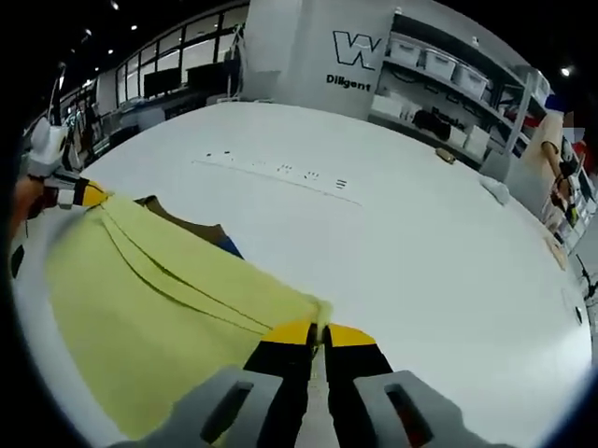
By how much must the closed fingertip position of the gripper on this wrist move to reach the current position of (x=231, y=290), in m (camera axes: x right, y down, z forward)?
(-0.068, -0.015, 0.002)

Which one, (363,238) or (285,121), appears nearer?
(363,238)

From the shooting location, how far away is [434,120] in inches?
49.92

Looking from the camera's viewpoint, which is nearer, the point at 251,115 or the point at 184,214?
the point at 184,214

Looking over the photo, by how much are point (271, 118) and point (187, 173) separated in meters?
0.376

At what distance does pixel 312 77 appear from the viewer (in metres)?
1.788

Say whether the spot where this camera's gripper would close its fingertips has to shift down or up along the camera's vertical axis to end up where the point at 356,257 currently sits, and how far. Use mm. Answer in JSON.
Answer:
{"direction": "up", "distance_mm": 35}

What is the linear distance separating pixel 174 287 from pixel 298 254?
4.27 inches

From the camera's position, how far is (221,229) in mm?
171

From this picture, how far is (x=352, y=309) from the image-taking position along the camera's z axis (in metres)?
0.140

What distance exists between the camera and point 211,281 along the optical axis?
131mm

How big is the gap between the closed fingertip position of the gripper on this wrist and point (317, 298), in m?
0.014

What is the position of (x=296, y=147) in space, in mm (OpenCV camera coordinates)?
(-26, -166, 346)

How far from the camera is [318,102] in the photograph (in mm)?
1987

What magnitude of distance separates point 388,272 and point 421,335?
67mm

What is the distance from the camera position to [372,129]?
586 mm

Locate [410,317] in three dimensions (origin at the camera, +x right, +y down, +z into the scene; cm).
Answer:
(8.3, 6.9, 13.8)

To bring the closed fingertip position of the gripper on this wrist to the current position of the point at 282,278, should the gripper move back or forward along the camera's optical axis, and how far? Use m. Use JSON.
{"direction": "forward", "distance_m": 0.023}

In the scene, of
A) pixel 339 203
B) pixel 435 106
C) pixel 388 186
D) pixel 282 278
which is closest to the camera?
pixel 282 278

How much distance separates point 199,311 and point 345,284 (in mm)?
114

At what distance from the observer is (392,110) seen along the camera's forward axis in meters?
1.373

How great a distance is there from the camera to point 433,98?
150.5 centimetres

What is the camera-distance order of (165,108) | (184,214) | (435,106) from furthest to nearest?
(435,106) > (165,108) > (184,214)

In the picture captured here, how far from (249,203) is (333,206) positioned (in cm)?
9.5

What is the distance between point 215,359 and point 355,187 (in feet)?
0.841

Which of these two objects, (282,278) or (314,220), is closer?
(282,278)

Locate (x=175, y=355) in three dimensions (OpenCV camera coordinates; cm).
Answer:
(-8.8, 7.9, 8.8)
